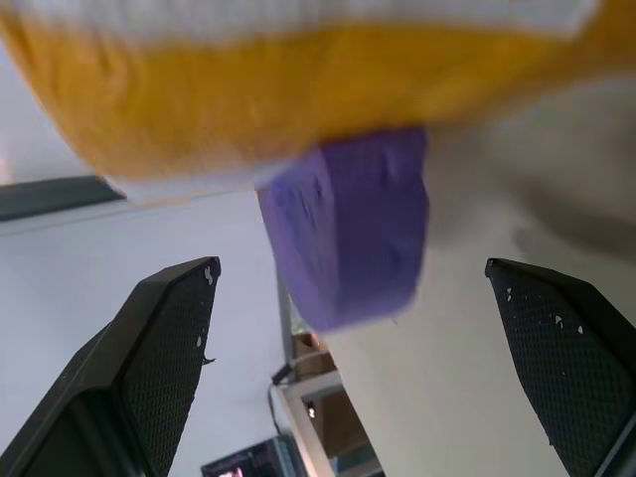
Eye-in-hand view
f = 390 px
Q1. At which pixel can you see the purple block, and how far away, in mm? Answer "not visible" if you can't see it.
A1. (348, 234), 90 millimeters

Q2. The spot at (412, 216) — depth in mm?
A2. 94 millimeters

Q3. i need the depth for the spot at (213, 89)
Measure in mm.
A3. 61 millimeters

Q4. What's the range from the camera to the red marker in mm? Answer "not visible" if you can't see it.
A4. not visible

